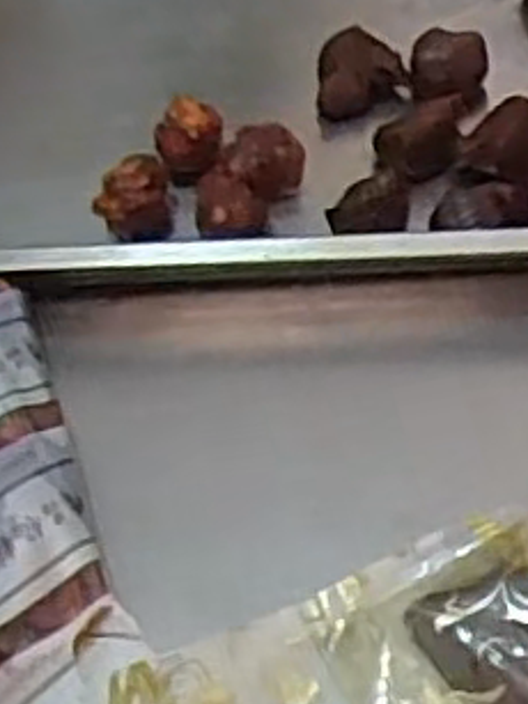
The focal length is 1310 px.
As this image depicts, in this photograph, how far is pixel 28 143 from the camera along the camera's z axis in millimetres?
811

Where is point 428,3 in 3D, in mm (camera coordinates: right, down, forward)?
(106, -226, 855)

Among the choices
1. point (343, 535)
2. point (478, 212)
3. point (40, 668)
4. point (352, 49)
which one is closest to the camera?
point (40, 668)

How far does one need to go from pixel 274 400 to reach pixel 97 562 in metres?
0.152

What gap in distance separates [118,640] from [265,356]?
0.194m

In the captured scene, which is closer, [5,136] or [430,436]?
[430,436]

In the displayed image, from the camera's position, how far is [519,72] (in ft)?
2.597

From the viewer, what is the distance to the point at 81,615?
1.785 ft

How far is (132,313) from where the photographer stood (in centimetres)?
70.6

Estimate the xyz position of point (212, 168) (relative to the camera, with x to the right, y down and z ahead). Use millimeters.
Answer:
(-29, -101, 726)

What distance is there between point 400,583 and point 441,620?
34 mm

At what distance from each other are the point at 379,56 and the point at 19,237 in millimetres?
238

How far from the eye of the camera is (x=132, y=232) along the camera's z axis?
0.706 meters

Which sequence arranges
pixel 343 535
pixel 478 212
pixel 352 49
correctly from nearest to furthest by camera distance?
pixel 343 535 < pixel 478 212 < pixel 352 49

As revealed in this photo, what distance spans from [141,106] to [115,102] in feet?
0.086

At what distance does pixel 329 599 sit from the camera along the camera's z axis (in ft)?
1.814

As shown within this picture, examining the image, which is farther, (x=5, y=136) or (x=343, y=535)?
(x=5, y=136)

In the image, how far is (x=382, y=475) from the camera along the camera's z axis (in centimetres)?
64.0

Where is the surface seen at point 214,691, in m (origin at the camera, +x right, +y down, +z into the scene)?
(-0.020, 0.135, 0.520)

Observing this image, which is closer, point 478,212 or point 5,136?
point 478,212

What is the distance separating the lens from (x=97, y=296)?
0.710 m

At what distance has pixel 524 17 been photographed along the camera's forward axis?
82.9 centimetres

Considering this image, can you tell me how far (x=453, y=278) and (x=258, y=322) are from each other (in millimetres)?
105
